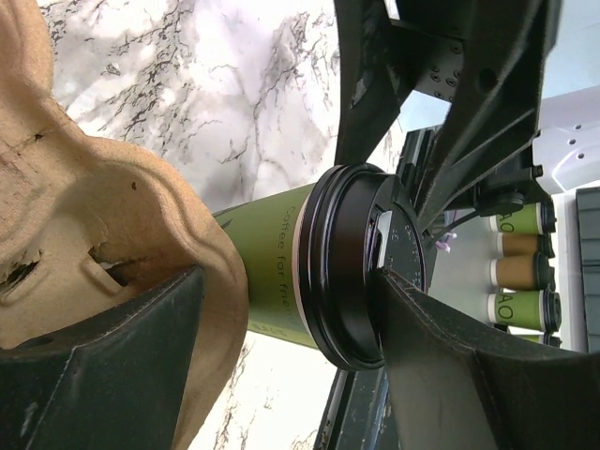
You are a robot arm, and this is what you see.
Prompt: For a 0.093 metres opening, is the cup at x=534, y=309 narrow enough?
Response: Yes.

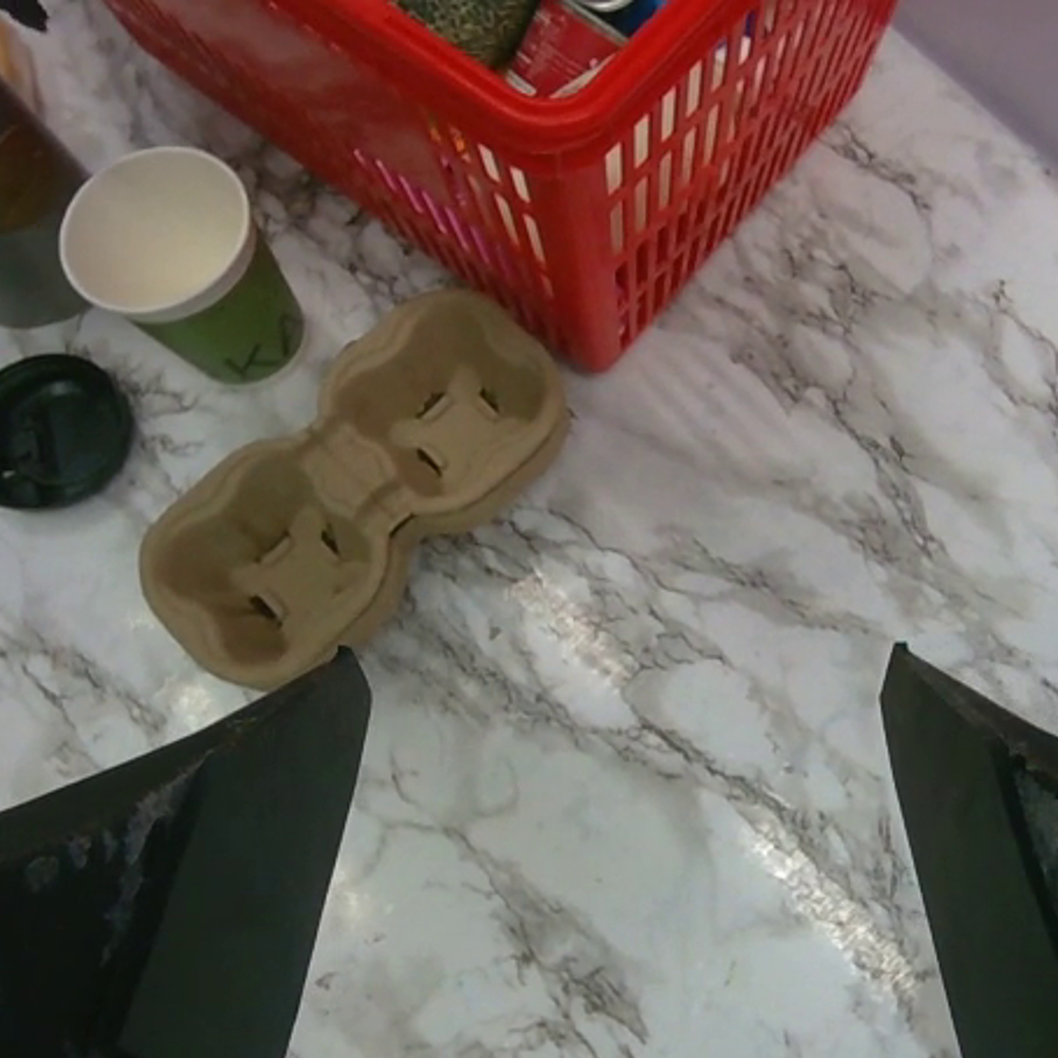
Prompt: For a 0.16 metres opening, is the small green paper cup narrow enough?
Response: Yes.

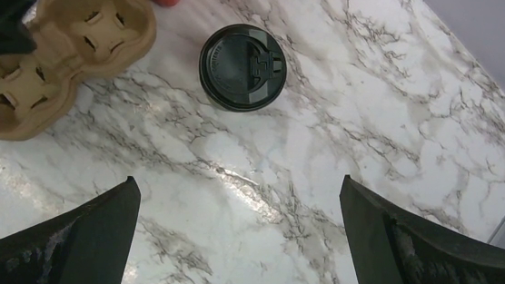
Prompt: For a 0.04 metres opening, is the black lid narrow enough?
Response: No.

